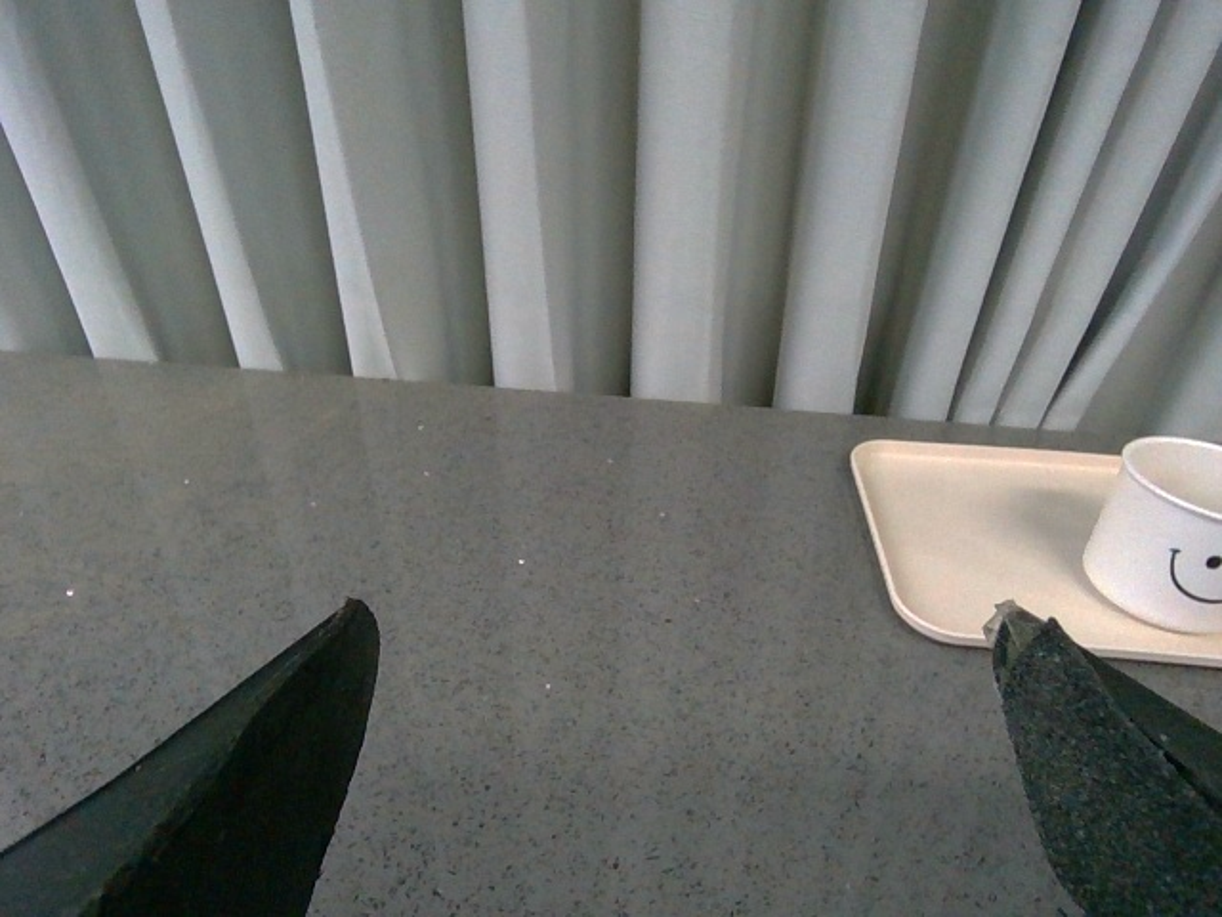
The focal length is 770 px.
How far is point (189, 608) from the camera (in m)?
0.450
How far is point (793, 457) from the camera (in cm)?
61.2
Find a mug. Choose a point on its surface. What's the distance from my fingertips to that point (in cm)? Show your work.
Where the fingertips would meet: at (676, 631), depth: about 10.2 cm
Mug: at (1152, 558), depth: about 41.1 cm
Ahead = object depth - fingertip depth = 41.1 - 10.2 = 30.9 cm
Right of the fingertips: about 28.7 cm
Down from the fingertips: about 2.7 cm
Total distance = sqrt(ahead^2 + right^2 + down^2) = sqrt(30.9^2 + 28.7^2 + 2.7^2) = 42.3 cm
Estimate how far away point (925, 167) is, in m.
0.586
